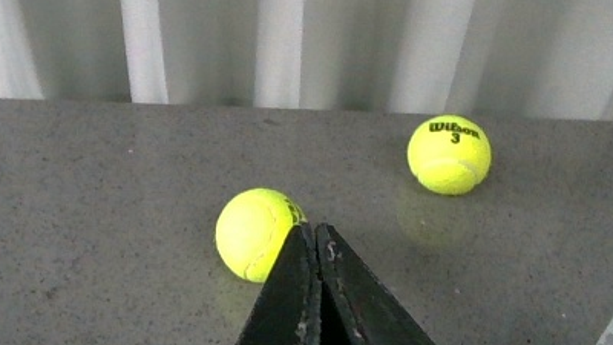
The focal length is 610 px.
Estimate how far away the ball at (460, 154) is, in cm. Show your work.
True span ≈ 6.8 cm
Edges: (408, 154), (491, 154)
Span in the image = 491 − 408 = 83 px
Depth = focal length × true span / span in the image = 610 × 6.8 / 83 = 50.0 cm
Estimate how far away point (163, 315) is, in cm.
42.6
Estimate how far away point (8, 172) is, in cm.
54.9
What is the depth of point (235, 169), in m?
0.564
